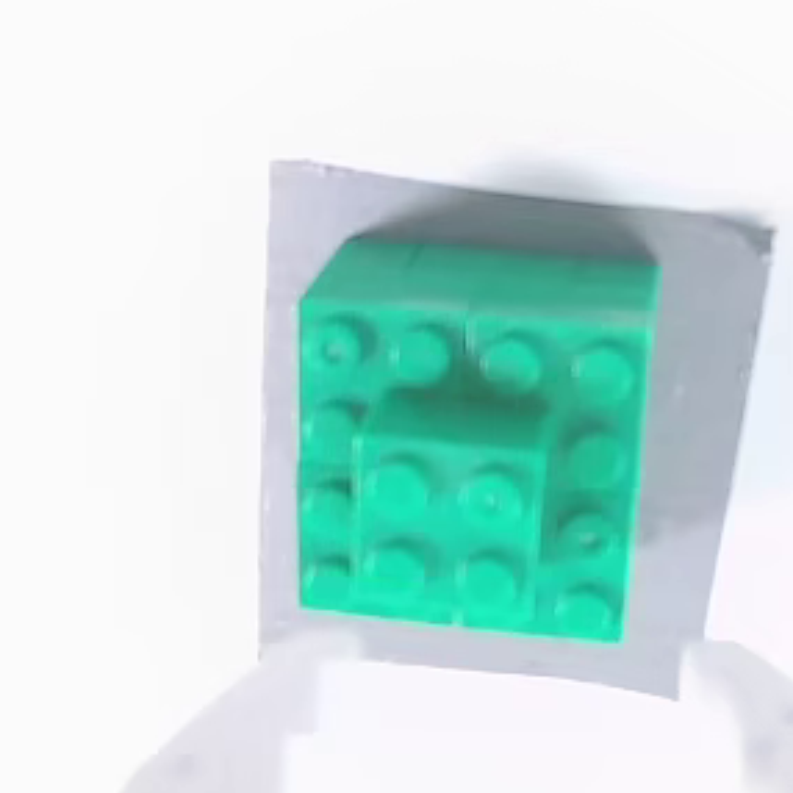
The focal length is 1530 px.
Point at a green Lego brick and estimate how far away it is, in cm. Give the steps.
Location: (472, 375)
Opposite edges: (450, 621), (483, 248)
Size in the image = sqrt((483 - 450)^2 + (621 - 248)^2) = 374 px
Actual size: about 3.6 cm
Distance = focal length * actual size / size in the image = 1530 * 3.6 / 374 = 14.7 cm
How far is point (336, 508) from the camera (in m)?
0.141
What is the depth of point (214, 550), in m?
0.168
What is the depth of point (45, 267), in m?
0.157
